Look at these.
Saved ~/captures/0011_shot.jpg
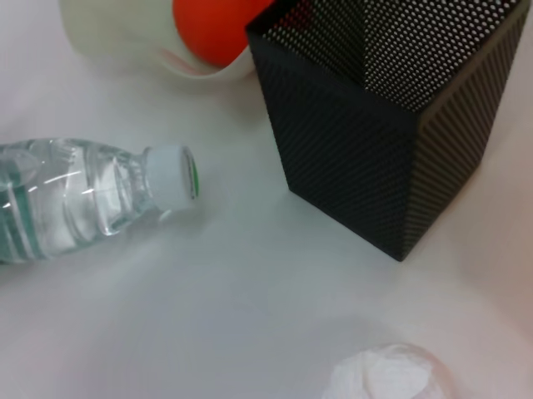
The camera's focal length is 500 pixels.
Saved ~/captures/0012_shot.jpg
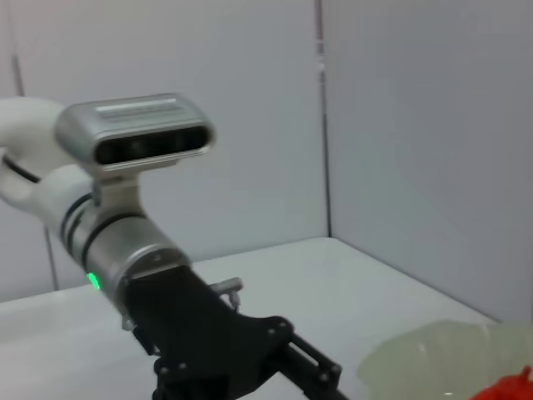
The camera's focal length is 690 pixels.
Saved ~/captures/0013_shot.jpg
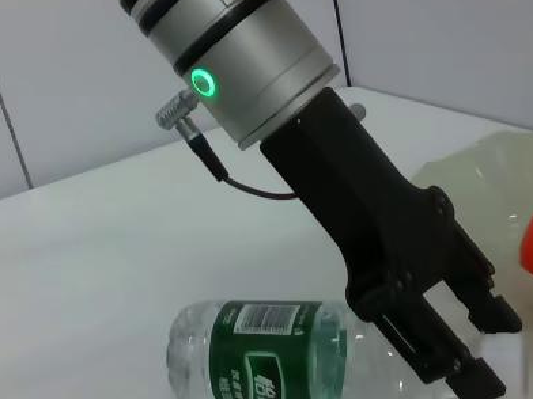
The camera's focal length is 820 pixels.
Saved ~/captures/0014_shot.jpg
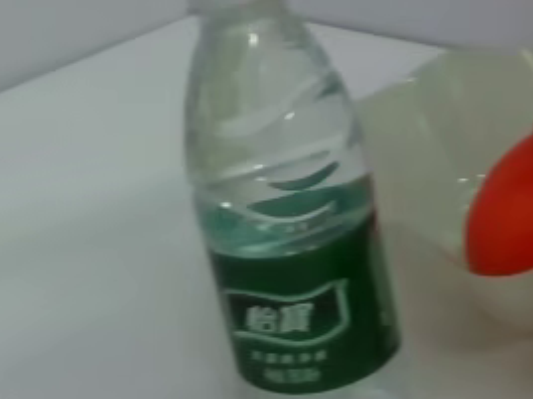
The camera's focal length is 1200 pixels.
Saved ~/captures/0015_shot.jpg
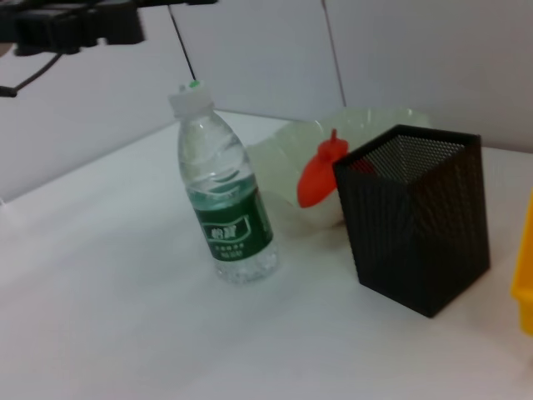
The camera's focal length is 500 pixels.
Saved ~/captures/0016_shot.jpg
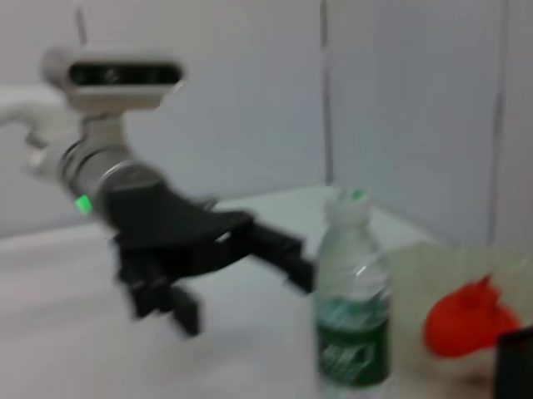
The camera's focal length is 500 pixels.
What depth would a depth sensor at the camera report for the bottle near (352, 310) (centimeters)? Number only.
36.7

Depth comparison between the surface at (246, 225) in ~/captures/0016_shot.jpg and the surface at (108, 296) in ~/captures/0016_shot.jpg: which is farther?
surface at (108, 296) in ~/captures/0016_shot.jpg

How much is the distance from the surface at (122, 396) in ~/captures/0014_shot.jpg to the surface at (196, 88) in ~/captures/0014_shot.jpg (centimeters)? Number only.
15.8

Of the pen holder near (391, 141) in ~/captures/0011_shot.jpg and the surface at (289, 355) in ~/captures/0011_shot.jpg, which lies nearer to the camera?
pen holder near (391, 141) in ~/captures/0011_shot.jpg

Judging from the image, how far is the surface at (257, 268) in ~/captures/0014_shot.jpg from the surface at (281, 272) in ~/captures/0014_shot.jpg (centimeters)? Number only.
0.8

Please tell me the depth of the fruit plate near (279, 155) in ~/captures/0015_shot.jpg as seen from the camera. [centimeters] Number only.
60.1

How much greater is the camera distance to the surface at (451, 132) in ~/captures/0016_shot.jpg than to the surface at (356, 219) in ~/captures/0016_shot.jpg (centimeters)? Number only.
30.5

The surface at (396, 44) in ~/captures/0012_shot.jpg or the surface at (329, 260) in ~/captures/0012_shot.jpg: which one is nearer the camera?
surface at (396, 44) in ~/captures/0012_shot.jpg

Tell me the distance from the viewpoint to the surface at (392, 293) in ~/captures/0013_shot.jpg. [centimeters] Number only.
33.4

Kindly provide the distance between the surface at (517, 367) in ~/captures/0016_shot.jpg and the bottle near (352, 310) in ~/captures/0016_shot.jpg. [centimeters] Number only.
11.2

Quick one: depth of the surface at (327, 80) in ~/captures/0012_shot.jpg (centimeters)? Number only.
97.8

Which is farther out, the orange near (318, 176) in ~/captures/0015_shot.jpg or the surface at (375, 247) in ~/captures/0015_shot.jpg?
orange near (318, 176) in ~/captures/0015_shot.jpg

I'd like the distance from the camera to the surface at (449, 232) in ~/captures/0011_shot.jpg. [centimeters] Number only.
24.5

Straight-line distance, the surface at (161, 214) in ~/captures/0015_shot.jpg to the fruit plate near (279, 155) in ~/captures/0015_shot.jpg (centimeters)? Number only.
16.8

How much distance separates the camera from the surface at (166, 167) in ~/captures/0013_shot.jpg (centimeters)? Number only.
87.2

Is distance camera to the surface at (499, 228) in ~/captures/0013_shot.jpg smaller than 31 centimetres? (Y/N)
N

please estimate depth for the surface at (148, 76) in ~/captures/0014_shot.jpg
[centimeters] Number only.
87.1

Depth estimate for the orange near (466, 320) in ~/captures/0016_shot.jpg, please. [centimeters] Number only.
42.4

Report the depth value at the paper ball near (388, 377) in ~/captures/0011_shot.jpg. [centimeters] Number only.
21.7

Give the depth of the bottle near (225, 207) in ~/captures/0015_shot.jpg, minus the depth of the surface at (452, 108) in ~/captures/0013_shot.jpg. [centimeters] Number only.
-44.1

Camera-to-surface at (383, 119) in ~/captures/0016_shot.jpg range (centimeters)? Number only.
79.3

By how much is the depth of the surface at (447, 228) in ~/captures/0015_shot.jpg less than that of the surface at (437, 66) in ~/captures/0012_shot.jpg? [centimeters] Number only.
41.7

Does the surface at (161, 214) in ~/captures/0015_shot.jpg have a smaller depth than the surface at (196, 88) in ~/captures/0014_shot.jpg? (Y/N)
N

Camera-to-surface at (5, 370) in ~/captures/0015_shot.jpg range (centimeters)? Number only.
44.4

